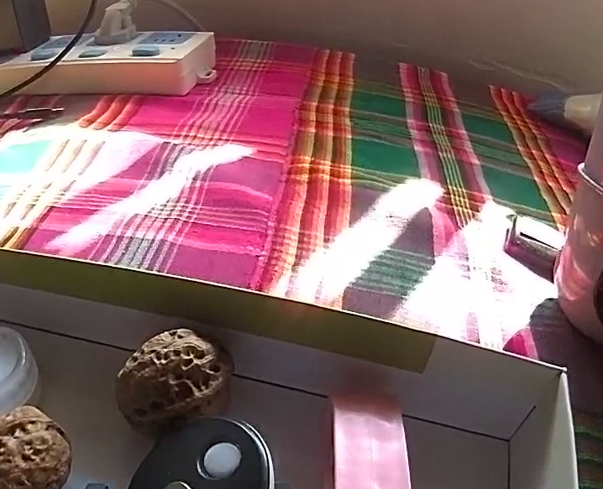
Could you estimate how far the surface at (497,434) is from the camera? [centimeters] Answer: The camera is 13.9 centimeters from the surface at (497,434).
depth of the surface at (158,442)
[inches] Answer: I'd say 4.4 inches.
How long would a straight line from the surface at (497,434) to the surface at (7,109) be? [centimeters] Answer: Roughly 34.5 centimeters in a straight line.
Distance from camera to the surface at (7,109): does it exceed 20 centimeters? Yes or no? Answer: yes
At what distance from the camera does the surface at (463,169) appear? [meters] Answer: The camera is 0.278 meters from the surface at (463,169).
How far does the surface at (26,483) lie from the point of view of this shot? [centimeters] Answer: It's 9.5 centimeters away.
